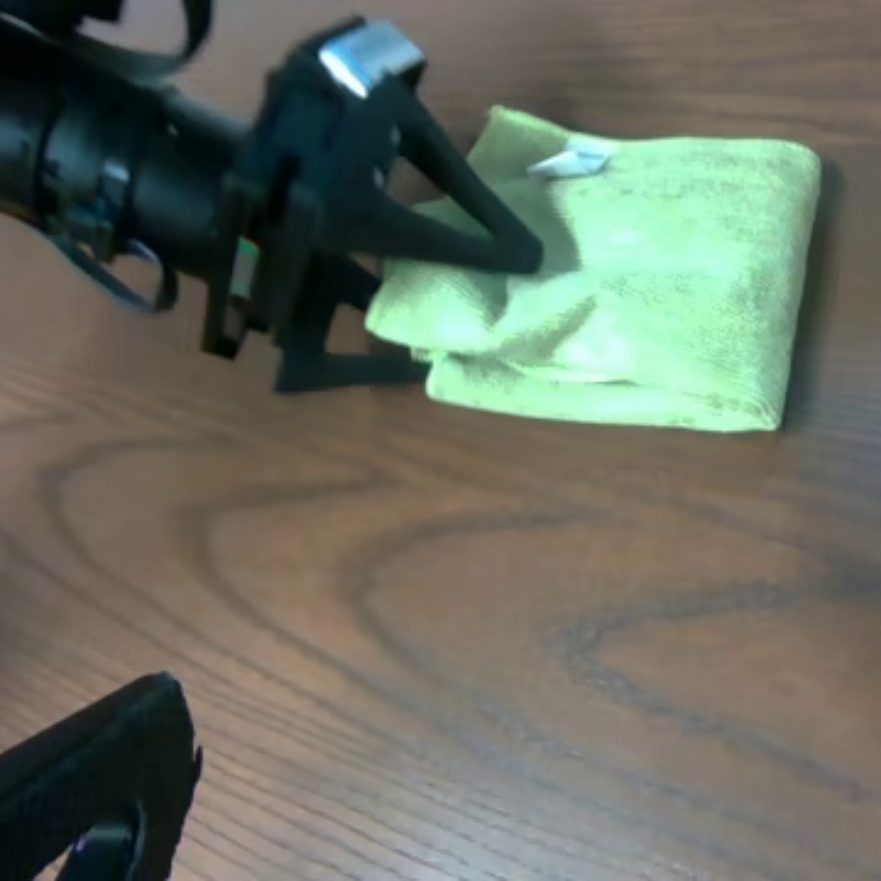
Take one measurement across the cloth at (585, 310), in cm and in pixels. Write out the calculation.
True span ~ 11.6 cm
Endpoints: (573, 419), (606, 139)
Span in pixels = sqrt((606 - 573)**2 + (419 - 139)**2) = 282 px
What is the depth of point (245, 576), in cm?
33.1
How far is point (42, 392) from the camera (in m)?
0.440
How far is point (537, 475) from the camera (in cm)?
30.4
